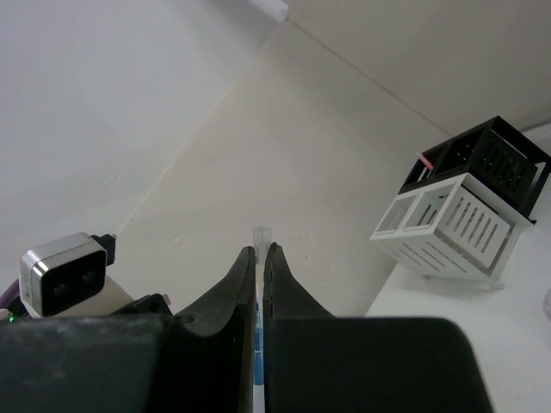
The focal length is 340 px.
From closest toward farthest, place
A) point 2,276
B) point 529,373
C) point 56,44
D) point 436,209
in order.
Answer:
1. point 529,373
2. point 436,209
3. point 2,276
4. point 56,44

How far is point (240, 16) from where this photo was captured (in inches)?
32.89

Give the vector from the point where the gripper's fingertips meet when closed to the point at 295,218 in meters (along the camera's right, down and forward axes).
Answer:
(0.048, 0.004, 0.642)

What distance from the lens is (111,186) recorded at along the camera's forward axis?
2.460ft

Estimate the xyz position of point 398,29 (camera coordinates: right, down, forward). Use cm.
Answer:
(24.0, -35.6, 66.9)

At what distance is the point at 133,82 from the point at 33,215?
1.200 feet

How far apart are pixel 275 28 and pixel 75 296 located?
816 mm

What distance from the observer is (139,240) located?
0.747m

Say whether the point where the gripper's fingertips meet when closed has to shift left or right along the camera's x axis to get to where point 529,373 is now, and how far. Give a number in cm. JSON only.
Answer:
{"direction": "right", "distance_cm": 27.4}

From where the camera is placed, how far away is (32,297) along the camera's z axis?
0.207 metres

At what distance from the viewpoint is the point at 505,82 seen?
62.5 centimetres

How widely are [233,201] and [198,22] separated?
1.463ft

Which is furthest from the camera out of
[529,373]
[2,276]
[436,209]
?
[2,276]

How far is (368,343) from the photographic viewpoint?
31mm

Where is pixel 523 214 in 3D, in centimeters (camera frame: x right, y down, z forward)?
(35.3, 0.8, 48.3)

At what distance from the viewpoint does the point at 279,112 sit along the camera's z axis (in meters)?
0.818

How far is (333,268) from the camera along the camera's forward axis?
787mm

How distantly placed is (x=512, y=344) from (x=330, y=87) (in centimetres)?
65.7

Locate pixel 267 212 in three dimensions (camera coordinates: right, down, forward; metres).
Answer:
(-0.023, 0.008, 0.786)

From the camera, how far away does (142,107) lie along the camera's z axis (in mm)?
777

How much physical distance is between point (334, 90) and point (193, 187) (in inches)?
16.44

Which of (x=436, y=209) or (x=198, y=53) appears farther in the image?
(x=198, y=53)

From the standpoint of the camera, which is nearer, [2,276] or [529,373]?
[529,373]

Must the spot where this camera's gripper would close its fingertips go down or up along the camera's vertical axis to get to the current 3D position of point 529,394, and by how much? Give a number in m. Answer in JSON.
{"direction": "down", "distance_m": 0.172}

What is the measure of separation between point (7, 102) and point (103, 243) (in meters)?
0.735

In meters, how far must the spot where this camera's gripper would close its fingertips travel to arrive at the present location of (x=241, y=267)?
0.037
